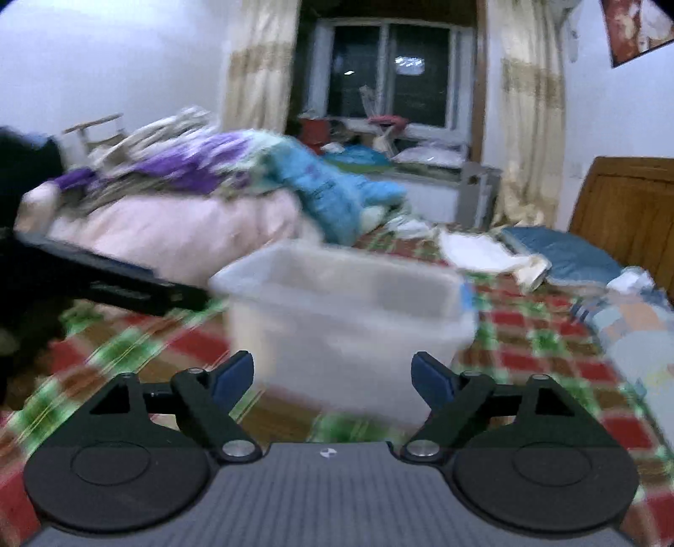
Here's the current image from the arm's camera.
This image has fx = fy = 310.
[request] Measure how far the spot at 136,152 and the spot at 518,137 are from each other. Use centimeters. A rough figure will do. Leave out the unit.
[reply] 199
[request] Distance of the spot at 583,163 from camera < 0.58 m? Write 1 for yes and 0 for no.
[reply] 0
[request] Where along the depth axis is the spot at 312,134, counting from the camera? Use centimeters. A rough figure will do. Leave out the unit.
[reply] 233
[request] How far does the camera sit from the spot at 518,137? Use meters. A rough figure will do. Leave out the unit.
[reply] 1.56
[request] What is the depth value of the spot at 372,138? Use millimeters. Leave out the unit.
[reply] 2500
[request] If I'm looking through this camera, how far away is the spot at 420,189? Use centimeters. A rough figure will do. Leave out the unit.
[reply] 211
